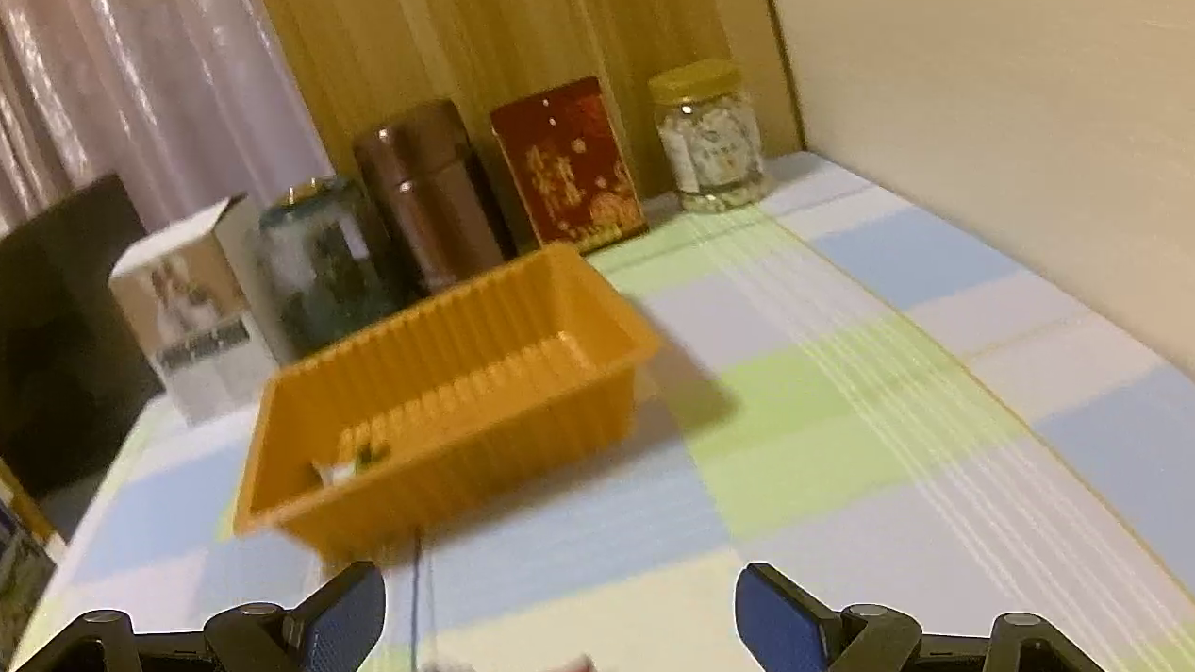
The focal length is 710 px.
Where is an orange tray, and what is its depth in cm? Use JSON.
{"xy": [299, 508], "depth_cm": 38.1}
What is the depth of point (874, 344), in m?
0.431
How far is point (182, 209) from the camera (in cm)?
146.4
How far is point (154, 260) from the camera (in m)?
0.585
